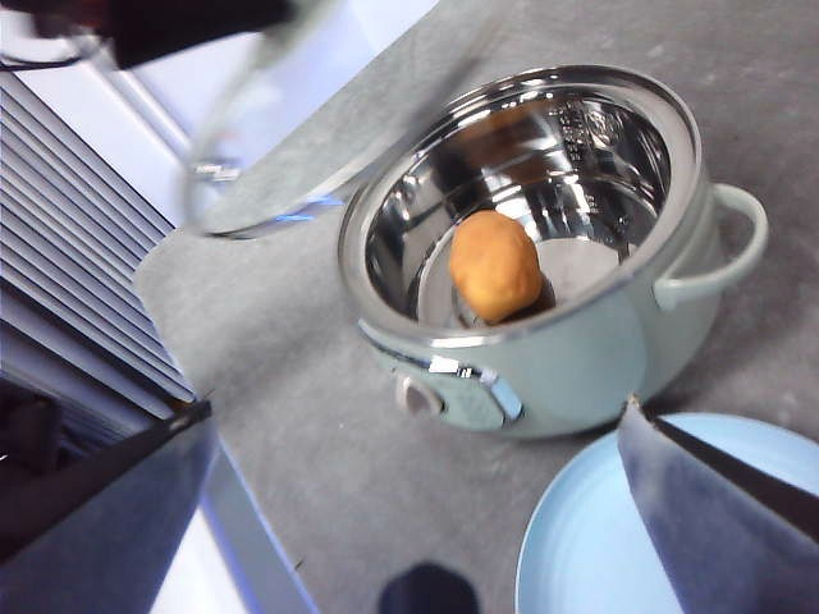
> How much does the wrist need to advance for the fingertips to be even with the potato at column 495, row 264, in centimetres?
24.7 centimetres or so.
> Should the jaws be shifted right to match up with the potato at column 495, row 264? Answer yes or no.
yes
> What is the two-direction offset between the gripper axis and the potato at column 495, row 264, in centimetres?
The gripper should go 5.1 centimetres to the right and 3.9 centimetres down.
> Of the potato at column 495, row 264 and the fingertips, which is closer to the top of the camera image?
The potato at column 495, row 264 is nearer the top of the camera image than the fingertips.
